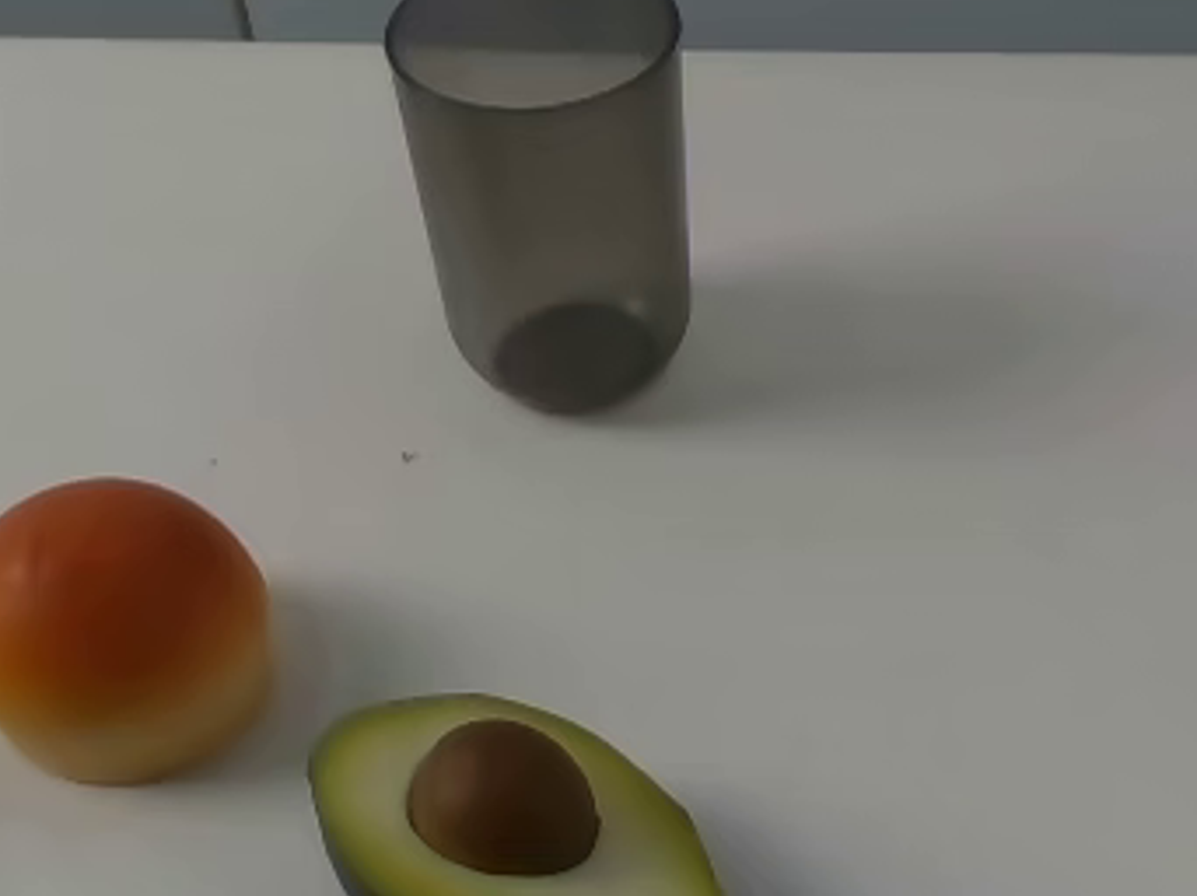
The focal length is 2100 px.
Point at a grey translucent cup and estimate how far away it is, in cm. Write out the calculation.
Location: (547, 148)
Edges: (419, 186), (685, 177)
Span in the image = √((685 - 419)² + (186 - 177)²) = 266 px
True span ≈ 6.6 cm
Distance from the camera = focal length × true span / span in the image = 2100 × 6.6 / 266 = 52.1 cm
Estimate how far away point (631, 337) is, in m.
0.549
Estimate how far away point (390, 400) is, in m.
0.565
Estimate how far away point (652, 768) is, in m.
0.475
